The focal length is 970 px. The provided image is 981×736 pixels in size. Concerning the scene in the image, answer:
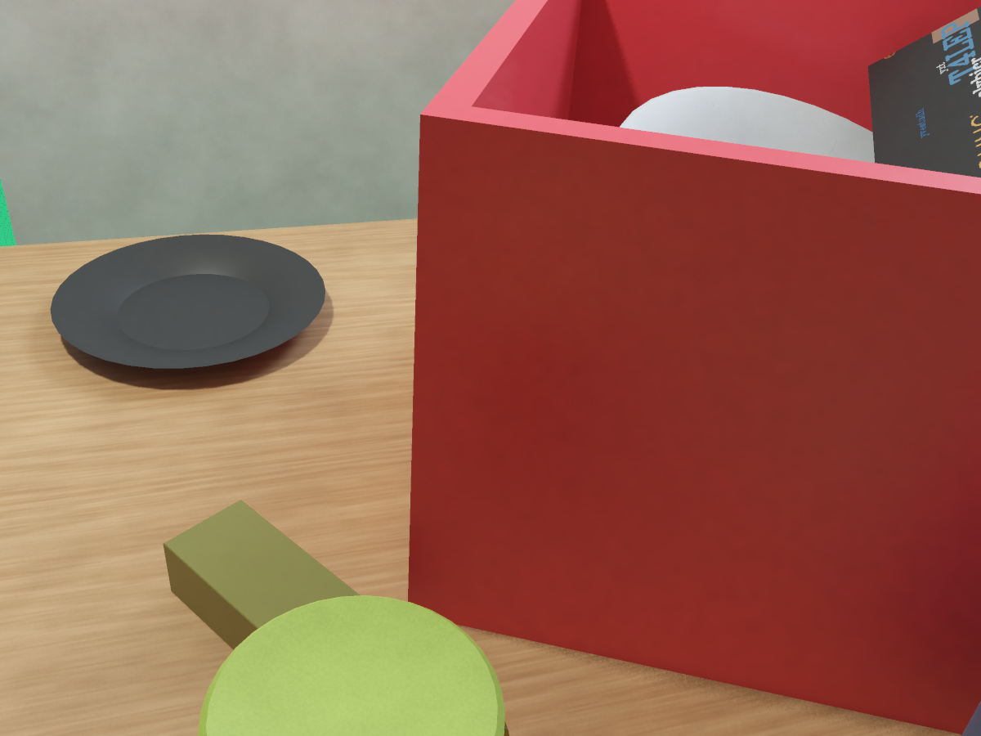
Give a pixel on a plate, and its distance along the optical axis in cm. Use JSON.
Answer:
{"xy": [187, 301], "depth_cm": 60.4}

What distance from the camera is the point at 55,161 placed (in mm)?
834

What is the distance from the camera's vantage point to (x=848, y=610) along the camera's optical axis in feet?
1.181

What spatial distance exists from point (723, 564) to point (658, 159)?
0.160 meters

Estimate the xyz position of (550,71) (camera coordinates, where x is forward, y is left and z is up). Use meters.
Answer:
(0.463, -0.029, 0.142)

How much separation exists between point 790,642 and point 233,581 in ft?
0.720

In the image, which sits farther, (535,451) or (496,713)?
(535,451)

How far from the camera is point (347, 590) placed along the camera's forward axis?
38.5 cm

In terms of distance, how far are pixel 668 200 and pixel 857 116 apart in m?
0.309

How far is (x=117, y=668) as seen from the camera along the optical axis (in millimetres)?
382

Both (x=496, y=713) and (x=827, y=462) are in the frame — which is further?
(x=827, y=462)

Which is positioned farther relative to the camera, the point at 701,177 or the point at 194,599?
the point at 194,599

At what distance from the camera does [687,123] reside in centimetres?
47.5

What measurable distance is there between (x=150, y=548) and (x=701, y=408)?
0.258 m

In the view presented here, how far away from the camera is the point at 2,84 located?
78.8 cm

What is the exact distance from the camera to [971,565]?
13.26 inches

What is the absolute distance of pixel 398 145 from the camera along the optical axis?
915 mm

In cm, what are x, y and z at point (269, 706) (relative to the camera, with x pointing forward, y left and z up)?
(23.5, 5.4, -8.2)
